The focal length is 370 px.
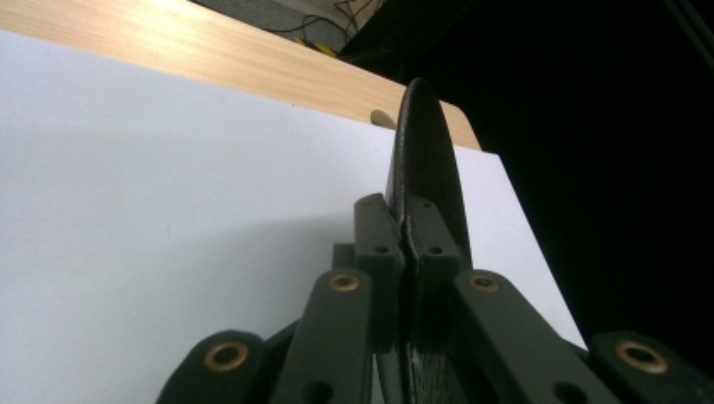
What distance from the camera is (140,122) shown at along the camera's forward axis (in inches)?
8.07

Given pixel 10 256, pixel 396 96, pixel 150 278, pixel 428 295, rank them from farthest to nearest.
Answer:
pixel 396 96
pixel 150 278
pixel 10 256
pixel 428 295

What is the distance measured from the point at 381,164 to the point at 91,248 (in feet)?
0.801

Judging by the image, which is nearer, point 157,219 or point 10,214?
point 10,214

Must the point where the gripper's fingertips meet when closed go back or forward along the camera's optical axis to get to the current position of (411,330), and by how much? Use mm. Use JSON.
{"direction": "back", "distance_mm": 29}

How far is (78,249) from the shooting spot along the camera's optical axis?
161 mm

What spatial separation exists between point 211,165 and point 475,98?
125.3 cm

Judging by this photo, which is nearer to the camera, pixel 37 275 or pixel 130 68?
pixel 37 275

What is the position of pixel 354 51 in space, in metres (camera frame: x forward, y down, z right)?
(1.479, -0.613, -0.011)

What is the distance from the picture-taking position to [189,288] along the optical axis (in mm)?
186

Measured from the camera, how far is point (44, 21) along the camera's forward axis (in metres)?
0.215

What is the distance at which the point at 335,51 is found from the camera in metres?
1.760

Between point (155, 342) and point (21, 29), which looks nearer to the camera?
point (155, 342)

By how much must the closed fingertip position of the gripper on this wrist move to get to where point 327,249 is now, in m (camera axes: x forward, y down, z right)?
(0.147, 0.026, -0.031)

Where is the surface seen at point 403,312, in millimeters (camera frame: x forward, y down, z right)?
(87, 26, 11)

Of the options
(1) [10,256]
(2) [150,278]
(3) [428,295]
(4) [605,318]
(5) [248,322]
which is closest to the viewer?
(3) [428,295]

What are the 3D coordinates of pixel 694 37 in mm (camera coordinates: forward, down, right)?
(871, -394, 807)

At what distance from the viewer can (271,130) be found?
27.3 cm

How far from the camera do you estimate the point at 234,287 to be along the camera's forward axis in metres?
0.203

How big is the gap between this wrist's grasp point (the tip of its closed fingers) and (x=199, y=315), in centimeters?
12.5

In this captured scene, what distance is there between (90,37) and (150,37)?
0.131ft

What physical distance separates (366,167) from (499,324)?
10.97 inches

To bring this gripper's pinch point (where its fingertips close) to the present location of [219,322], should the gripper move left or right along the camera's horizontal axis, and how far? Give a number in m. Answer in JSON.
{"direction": "left", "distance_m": 0.081}

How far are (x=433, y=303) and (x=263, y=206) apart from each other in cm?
17.7

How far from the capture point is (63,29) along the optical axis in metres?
0.220

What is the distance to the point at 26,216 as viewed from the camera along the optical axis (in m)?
0.154

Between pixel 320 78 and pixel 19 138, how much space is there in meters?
0.270
